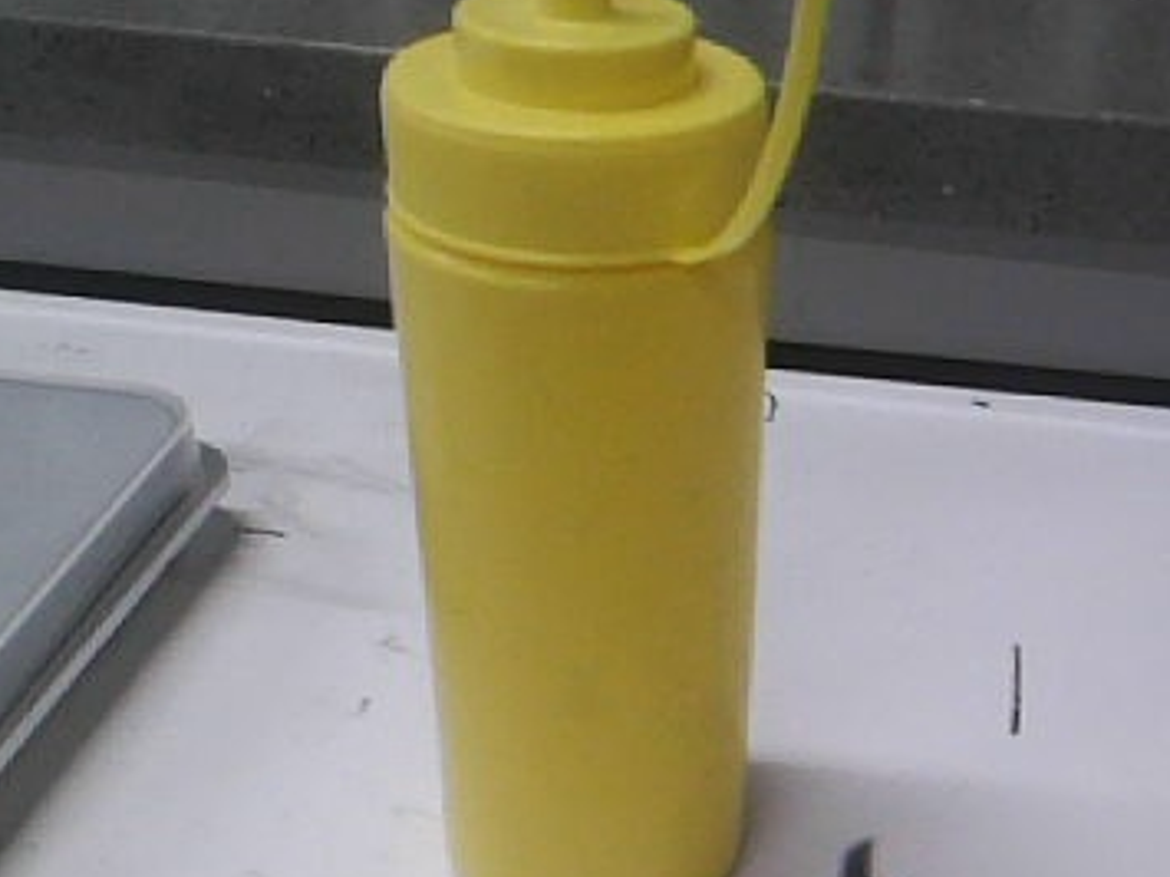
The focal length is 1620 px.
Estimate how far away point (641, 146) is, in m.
0.238
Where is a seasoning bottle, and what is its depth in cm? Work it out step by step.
Position in the image: (585, 466)
Endpoints: (403, 360), (766, 399)
Size in the image = √((766 - 403)² + (399 - 360)²) = 365 px
Real size ≈ 6.0 cm
Distance = focal length × real size / size in the image = 1620 × 6.0 / 365 = 26.6 cm
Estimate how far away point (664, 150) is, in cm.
24.0
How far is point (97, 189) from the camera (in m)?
0.541
